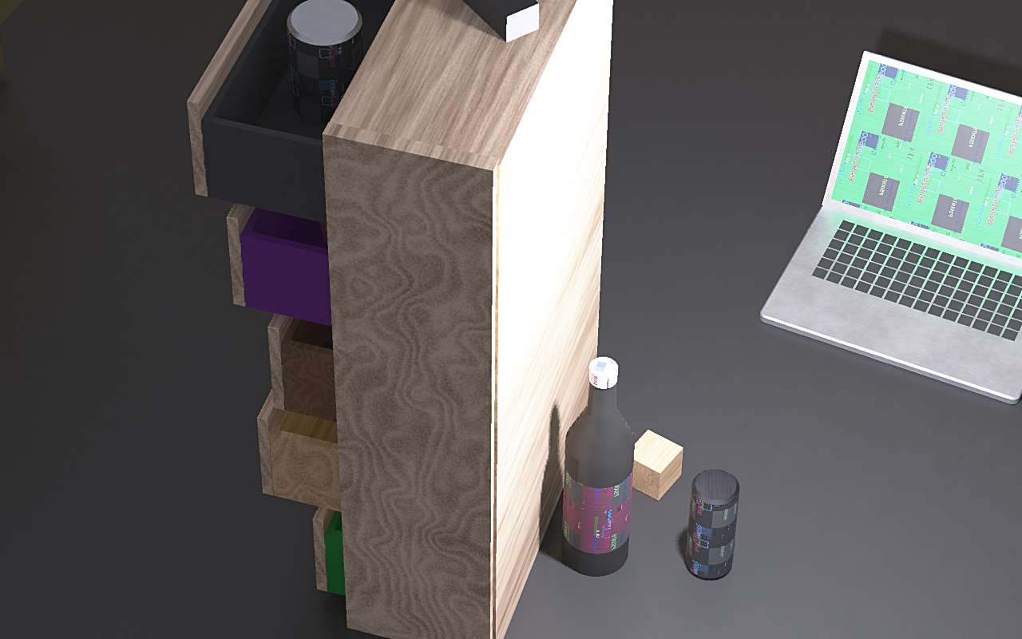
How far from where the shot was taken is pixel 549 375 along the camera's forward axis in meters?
3.04

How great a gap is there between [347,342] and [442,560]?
315 mm

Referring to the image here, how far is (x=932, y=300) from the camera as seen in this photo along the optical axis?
3483 mm

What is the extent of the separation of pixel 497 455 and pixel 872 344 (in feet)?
2.39

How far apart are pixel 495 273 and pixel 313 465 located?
1.373 feet

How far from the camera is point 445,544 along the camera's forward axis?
2975 mm

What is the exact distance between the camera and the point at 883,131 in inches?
140.09

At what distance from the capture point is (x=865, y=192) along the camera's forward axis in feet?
11.75

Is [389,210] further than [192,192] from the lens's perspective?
No

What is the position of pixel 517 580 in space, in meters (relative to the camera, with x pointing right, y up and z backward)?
(0.008, -0.289, -3.127)

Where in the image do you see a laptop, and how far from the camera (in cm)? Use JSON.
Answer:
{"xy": [918, 232], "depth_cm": 356.6}

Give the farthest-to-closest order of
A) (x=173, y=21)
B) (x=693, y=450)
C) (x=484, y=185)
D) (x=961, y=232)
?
(x=173, y=21)
(x=961, y=232)
(x=693, y=450)
(x=484, y=185)

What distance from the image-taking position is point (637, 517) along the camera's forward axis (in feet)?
10.65

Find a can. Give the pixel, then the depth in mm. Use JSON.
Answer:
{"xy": [712, 523], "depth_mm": 3110}

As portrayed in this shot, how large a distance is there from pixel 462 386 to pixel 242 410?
626 millimetres

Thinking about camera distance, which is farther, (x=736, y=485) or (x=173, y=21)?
(x=173, y=21)

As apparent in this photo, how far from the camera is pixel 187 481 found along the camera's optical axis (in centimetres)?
327.9

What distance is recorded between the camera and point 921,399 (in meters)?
3.38

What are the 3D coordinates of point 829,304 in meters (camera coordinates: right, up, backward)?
(0.391, 0.018, -3.477)
